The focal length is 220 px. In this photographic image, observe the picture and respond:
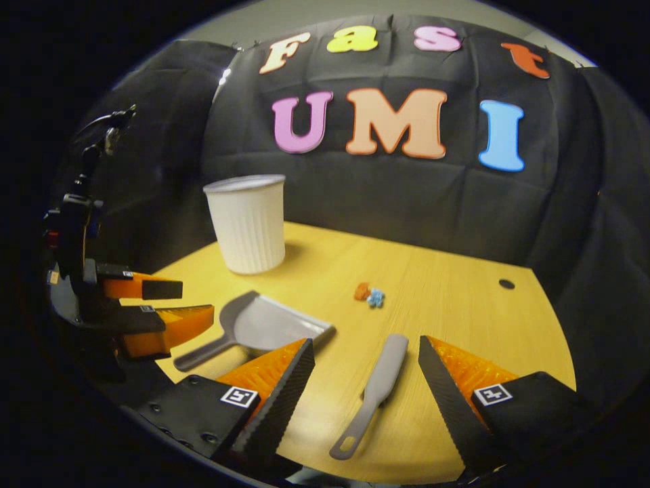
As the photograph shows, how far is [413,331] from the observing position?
0.337 m

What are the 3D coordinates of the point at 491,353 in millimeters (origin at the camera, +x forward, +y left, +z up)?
(255, -275, -207)

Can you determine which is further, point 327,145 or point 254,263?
point 327,145

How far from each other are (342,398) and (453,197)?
0.705 m

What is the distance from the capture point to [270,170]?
892mm

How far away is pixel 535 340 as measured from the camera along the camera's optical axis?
0.249 meters

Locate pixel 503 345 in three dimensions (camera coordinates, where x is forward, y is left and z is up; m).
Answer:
(0.265, -0.315, -0.203)

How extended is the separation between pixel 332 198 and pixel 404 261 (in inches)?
15.82

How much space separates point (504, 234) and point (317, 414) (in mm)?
807

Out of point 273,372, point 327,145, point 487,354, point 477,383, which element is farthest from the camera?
point 327,145

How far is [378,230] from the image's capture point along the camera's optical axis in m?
0.809

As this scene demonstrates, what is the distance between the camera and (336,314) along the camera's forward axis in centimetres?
39.3

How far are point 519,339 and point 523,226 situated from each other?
51.2cm

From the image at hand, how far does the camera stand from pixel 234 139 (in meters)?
0.889

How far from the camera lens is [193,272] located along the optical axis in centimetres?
54.5

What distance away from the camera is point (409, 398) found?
0.692ft

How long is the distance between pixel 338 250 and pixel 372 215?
0.239m

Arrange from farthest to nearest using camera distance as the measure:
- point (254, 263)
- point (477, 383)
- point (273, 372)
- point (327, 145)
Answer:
1. point (327, 145)
2. point (254, 263)
3. point (273, 372)
4. point (477, 383)

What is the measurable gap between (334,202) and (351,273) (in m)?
0.401

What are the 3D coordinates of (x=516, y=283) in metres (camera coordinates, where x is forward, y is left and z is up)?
(0.439, -0.520, -0.111)

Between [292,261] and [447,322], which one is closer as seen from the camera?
[447,322]

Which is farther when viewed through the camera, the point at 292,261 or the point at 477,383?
the point at 292,261

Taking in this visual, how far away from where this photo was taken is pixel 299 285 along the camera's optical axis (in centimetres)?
48.7
